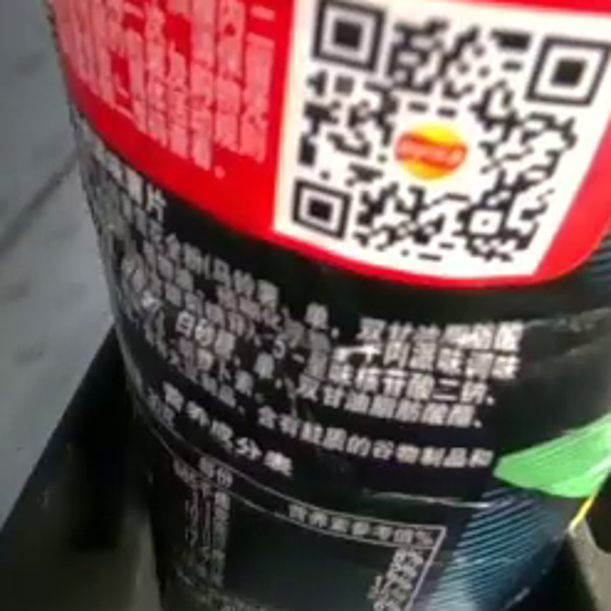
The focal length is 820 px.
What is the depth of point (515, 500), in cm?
6.6
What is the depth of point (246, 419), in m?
0.063
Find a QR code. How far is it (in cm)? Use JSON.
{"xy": [456, 92], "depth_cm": 4.1}
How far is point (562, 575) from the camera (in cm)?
8.1
